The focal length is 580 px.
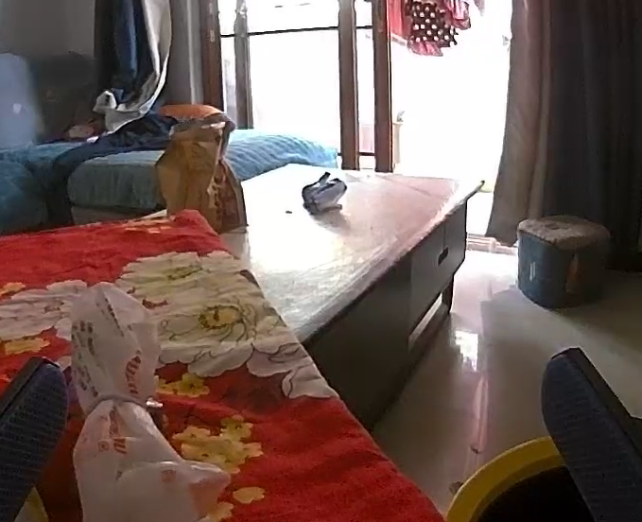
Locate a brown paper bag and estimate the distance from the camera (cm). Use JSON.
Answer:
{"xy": [194, 172], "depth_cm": 124.2}

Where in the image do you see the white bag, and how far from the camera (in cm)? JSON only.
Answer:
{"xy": [118, 456], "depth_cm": 25.2}

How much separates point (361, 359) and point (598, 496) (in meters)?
1.004

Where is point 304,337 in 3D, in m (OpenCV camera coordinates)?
(-0.023, 0.109, 0.834)

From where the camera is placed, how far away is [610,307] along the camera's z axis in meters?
1.801

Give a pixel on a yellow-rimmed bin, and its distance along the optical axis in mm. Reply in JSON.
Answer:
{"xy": [496, 494], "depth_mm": 396}

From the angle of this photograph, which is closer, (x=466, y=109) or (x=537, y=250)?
(x=537, y=250)

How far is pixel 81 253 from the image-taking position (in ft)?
2.404

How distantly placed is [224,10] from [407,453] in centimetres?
249.0

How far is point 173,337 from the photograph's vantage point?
0.492 m

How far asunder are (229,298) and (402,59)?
2.565 meters

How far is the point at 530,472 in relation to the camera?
1.359 ft

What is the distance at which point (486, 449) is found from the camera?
1.211 m

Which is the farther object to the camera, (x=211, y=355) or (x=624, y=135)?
(x=624, y=135)

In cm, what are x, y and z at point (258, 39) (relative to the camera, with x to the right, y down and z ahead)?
(-32.1, -114.8, 286.6)

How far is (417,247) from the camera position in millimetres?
1283

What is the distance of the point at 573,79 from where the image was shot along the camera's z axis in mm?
1864

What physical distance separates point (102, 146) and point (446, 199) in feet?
5.063

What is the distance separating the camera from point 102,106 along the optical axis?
2690 millimetres

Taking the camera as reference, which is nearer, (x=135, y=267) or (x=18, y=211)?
(x=135, y=267)

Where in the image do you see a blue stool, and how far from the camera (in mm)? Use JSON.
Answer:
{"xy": [563, 257], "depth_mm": 1785}
